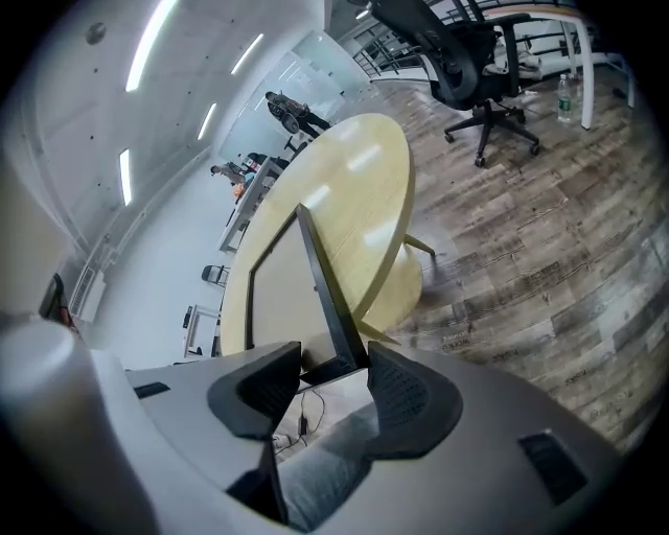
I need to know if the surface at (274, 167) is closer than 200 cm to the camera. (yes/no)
Yes.

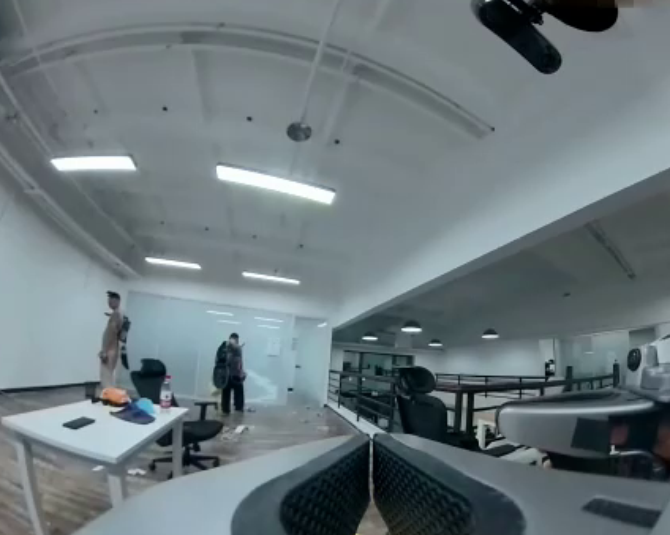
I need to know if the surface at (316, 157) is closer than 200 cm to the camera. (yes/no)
No.

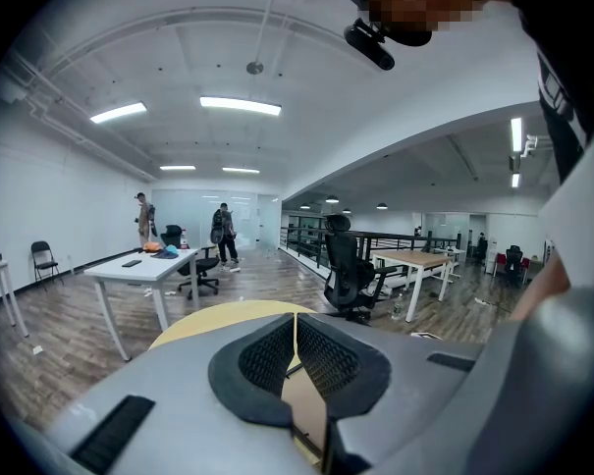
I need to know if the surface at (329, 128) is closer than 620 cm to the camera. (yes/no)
Yes.

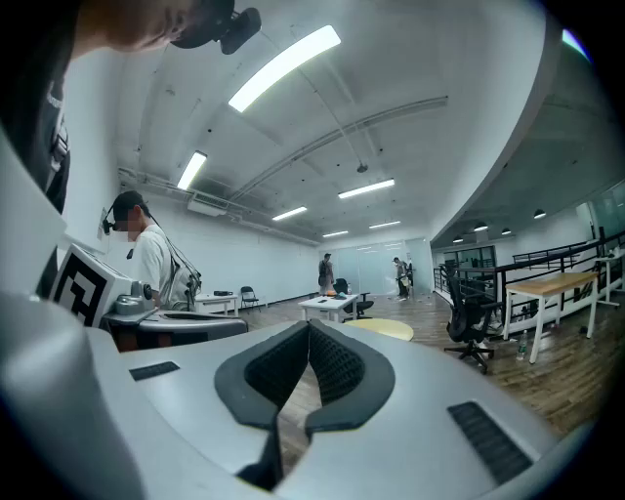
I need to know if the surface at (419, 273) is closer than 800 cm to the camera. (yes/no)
Yes.

